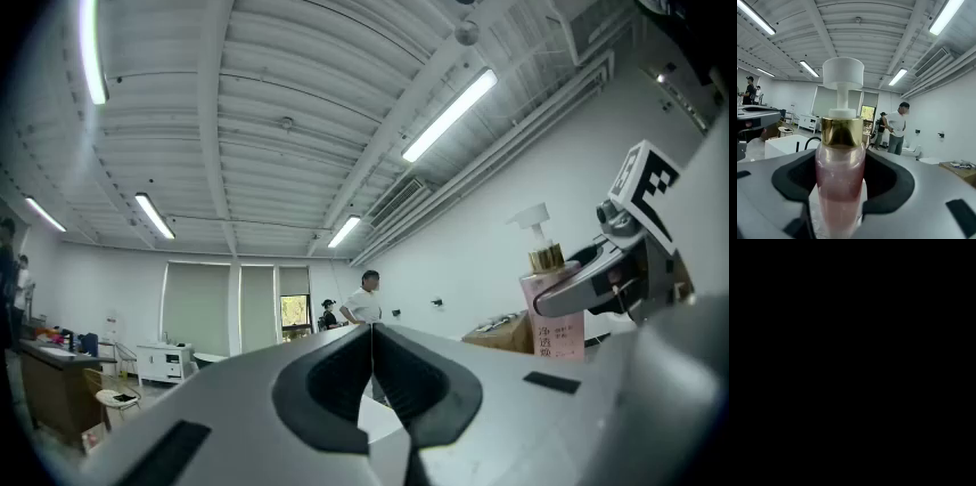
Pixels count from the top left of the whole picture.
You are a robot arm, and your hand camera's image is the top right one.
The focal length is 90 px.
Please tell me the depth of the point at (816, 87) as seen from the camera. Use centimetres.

413.5 centimetres, roughly.

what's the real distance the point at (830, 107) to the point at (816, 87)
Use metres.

I get 1.362 metres.

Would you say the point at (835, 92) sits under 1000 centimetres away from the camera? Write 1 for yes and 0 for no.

1

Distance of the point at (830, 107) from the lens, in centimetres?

It's 425.7 centimetres away.

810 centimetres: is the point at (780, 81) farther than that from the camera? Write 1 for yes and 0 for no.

0

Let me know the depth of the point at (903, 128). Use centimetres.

It's 195.9 centimetres away.

